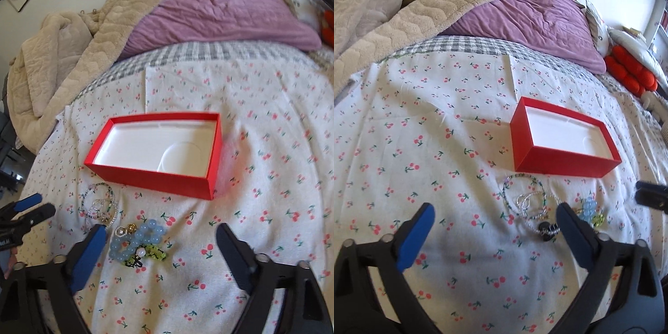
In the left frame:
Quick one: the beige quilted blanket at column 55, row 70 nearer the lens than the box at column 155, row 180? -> No.
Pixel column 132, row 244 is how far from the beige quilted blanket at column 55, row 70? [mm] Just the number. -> 798
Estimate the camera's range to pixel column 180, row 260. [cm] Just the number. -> 15.5
